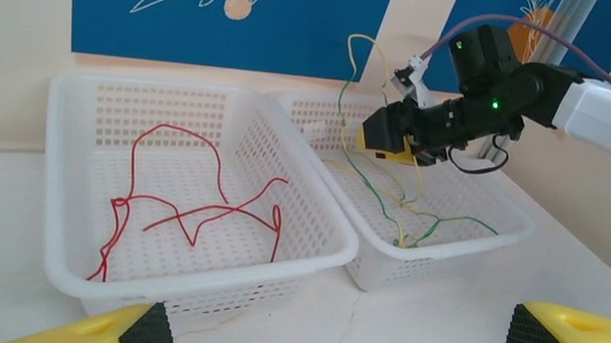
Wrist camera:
> How far left or right of the fingertips is the basket at [224, 275]?
Options: left: 87 mm | right: 87 mm
left: 87 mm
> How far ahead of your fingertips is the basket at [224, 275], counting only the way the gripper faces?
Options: 105 mm | 208 mm
208 mm
